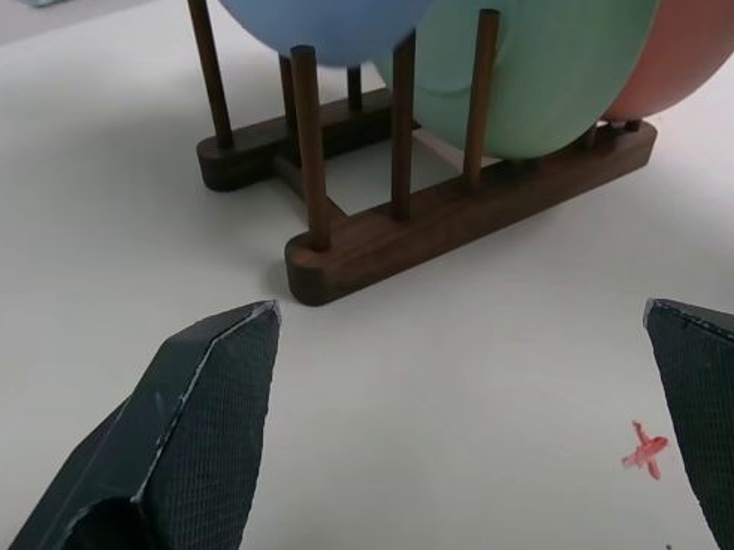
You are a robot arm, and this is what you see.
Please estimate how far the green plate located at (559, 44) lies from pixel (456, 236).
8.8 cm
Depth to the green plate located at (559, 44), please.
21.3 cm
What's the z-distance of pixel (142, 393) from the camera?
7.0 cm
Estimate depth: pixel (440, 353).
21.3 cm
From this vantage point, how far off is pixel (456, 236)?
25.5 cm
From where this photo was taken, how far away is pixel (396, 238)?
23.6 cm
